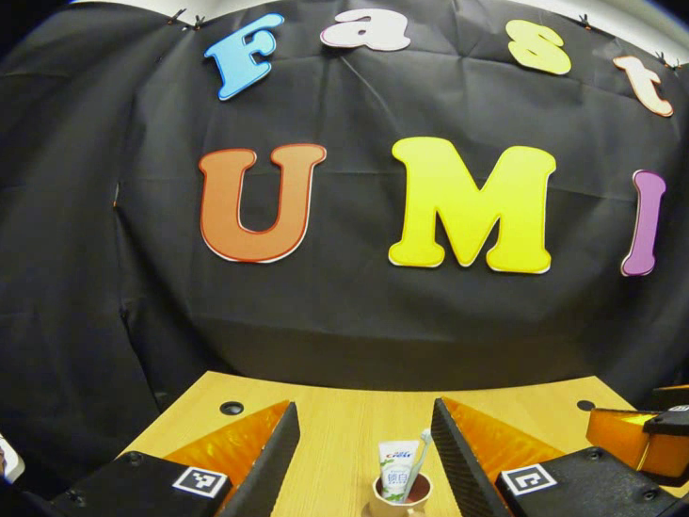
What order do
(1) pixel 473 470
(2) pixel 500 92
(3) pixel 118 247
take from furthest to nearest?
(3) pixel 118 247 → (2) pixel 500 92 → (1) pixel 473 470

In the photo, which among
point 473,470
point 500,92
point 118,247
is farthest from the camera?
point 118,247

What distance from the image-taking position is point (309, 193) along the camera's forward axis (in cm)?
59.7

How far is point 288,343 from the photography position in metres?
0.608

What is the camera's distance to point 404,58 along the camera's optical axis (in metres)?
0.547

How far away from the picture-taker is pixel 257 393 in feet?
1.878

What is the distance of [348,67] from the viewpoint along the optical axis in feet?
1.891

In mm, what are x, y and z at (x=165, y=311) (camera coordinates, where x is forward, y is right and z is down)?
(640, -452, 139)

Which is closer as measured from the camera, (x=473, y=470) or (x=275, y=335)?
(x=473, y=470)

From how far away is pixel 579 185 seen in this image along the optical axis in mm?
490

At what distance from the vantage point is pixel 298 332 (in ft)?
1.974

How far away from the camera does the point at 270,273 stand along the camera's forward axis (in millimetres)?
608

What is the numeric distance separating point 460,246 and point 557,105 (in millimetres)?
495

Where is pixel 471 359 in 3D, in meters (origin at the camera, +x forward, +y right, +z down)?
(0.561, 0.267, 0.242)

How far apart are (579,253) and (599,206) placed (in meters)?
0.139

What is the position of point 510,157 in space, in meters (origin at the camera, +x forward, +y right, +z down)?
(0.517, 0.335, -0.244)

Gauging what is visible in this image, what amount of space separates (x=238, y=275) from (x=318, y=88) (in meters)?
0.516

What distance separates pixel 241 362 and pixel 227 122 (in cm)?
65.1

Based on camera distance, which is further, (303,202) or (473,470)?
(303,202)

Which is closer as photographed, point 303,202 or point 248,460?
point 248,460

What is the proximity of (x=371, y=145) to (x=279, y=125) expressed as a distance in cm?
22.3

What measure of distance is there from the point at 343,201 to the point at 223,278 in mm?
317

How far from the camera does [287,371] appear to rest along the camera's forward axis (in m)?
0.621
